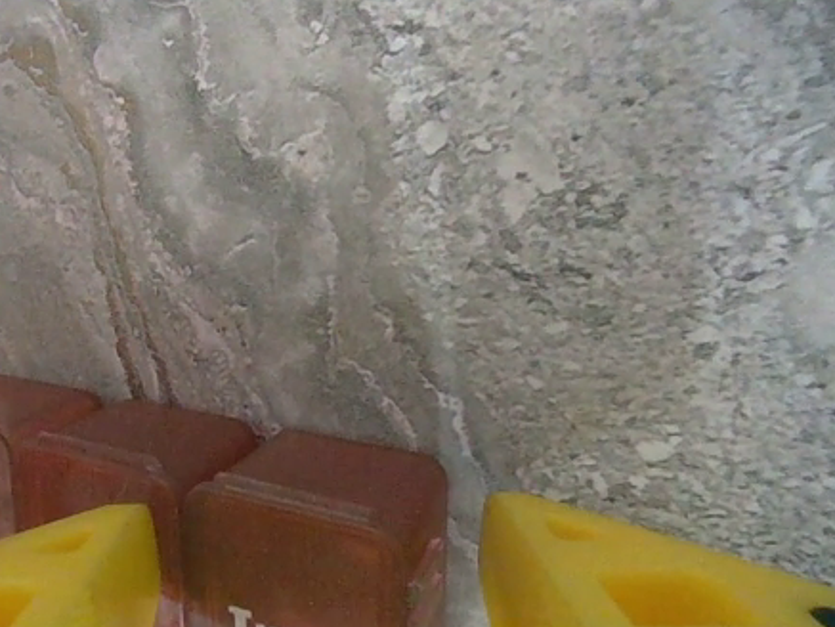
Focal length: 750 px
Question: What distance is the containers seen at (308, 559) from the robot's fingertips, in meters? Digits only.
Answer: 0.008

